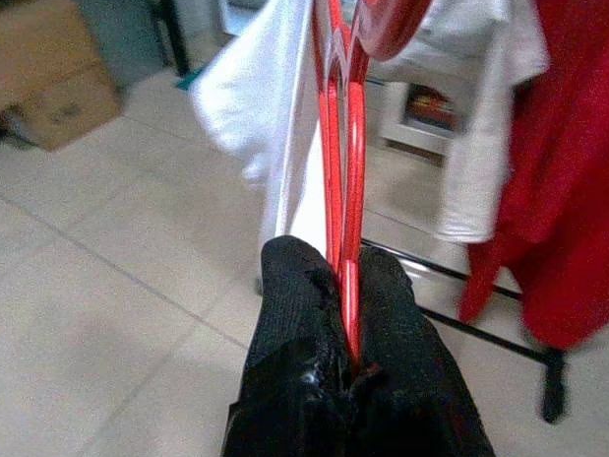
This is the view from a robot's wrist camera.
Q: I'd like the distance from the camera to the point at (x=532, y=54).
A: About 493 mm from the camera.
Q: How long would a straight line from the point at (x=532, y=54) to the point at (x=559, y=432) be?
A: Roughly 697 mm in a straight line.
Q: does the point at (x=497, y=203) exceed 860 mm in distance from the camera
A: No
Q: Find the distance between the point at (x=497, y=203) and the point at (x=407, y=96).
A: Somewhere around 761 mm.
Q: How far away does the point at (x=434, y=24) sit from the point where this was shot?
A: Estimated at 451 mm.
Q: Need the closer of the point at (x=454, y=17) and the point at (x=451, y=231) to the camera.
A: Going with the point at (x=454, y=17).
